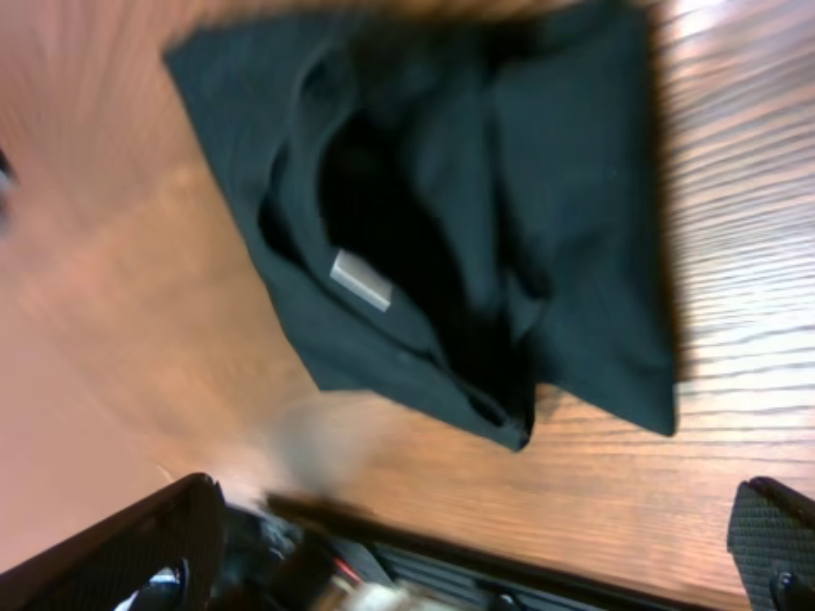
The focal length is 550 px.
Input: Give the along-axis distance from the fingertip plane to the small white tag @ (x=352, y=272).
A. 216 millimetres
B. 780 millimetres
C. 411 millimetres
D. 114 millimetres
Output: D
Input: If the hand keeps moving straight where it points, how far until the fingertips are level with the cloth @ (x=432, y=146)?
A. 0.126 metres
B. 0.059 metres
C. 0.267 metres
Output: A
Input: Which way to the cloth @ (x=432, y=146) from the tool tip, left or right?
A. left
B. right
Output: A
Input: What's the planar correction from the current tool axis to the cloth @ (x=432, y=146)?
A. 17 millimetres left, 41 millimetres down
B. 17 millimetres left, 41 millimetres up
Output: B
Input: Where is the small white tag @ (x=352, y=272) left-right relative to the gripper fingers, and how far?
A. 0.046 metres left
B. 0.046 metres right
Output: A
